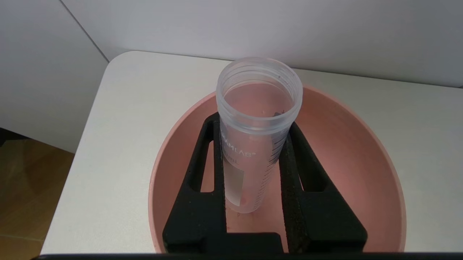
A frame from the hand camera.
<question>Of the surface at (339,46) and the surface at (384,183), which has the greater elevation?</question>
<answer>The surface at (384,183).</answer>
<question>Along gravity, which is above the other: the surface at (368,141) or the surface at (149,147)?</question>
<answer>The surface at (368,141).</answer>
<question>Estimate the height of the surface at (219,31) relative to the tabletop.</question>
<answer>0.045 m.</answer>
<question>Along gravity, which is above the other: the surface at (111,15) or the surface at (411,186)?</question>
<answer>The surface at (111,15).</answer>
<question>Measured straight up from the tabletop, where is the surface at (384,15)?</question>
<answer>0.080 m.</answer>
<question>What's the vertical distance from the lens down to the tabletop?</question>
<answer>0.221 m.</answer>
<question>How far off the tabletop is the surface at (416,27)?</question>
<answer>0.070 m.</answer>
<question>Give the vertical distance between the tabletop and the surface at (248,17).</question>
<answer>0.065 m.</answer>
